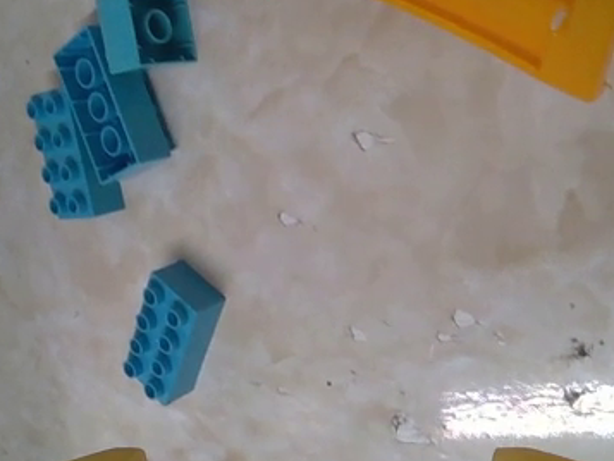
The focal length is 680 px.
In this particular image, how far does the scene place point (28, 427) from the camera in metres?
0.47

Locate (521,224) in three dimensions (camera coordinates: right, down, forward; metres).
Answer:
(0.069, -0.002, 0.218)

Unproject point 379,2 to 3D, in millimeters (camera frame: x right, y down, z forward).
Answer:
(25, -77, 228)

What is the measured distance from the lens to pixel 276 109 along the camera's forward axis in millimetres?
267

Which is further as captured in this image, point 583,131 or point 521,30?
point 583,131

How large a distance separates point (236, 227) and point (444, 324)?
102mm

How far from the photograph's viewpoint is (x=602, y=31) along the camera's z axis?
0.467ft

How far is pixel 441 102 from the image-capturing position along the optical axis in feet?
0.73

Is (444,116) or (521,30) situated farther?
(444,116)

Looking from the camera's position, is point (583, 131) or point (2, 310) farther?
point (2, 310)

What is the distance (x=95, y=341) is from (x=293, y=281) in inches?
6.35

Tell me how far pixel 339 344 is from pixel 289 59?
0.12m

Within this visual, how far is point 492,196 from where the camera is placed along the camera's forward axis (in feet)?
0.73

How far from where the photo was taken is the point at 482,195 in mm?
223

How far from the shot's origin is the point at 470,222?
22.8 cm

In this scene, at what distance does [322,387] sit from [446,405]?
0.06 metres

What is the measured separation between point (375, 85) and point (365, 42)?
1.5 centimetres

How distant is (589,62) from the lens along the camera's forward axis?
0.15 metres

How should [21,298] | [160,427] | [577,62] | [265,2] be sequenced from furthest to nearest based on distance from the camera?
[21,298] > [160,427] > [265,2] > [577,62]

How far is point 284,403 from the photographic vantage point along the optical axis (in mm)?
306

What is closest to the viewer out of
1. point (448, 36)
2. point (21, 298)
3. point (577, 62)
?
point (577, 62)

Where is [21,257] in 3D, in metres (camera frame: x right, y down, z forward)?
(-0.175, 0.016, 0.416)

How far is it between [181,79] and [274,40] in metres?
0.06
